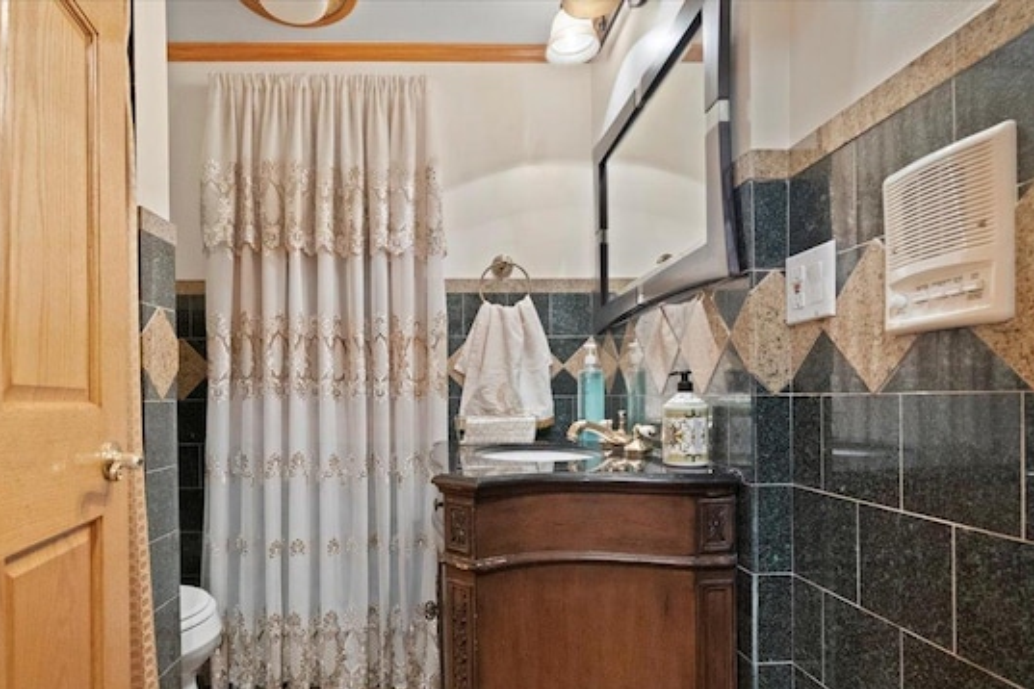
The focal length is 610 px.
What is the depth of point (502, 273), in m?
2.293
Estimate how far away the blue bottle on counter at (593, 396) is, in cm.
213.7
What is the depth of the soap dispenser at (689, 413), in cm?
133.0
